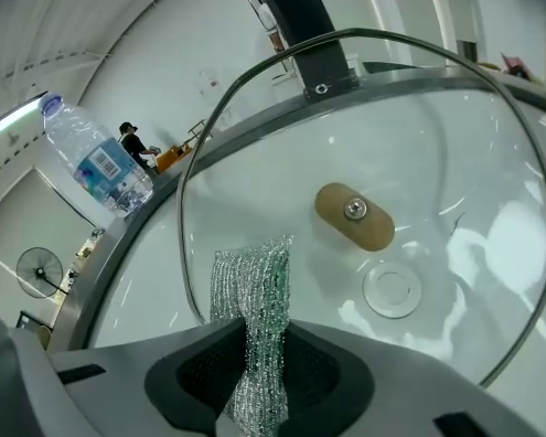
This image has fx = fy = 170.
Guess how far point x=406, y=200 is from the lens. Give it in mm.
149 millimetres.
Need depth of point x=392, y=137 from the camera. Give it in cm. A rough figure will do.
13 centimetres.
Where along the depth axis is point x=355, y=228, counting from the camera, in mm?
117 millimetres.
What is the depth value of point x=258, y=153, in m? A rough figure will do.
0.16 metres.
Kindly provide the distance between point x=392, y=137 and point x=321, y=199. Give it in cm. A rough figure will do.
9 centimetres.
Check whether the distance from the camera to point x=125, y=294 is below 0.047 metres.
No.
